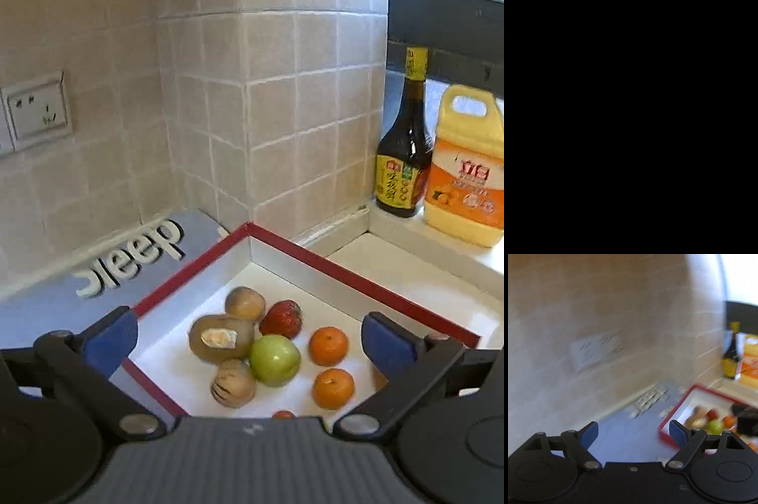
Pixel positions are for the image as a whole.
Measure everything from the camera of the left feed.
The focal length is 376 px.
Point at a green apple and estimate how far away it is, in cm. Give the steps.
Pixel: (275, 359)
Opposite edges: (250, 353), (299, 369)
Size in pixels = sqrt((299 - 250)^2 + (369 - 353)^2) = 52 px
True size: about 4.9 cm
Depth = focal length * true size / size in pixels = 376 * 4.9 / 52 = 35.4 cm
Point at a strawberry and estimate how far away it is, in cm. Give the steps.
Pixel: (281, 319)
Opposite edges: (265, 315), (303, 322)
Size in pixels = sqrt((303 - 265)^2 + (322 - 315)^2) = 39 px
True size: about 4.1 cm
Depth = focal length * true size / size in pixels = 376 * 4.1 / 39 = 39.5 cm
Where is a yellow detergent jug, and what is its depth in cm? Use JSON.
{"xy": [477, 169], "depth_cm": 45.6}
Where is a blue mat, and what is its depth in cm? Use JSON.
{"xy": [58, 295], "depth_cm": 46.3}
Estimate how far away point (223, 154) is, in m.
0.459
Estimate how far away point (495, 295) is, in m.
0.470
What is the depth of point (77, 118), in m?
0.449
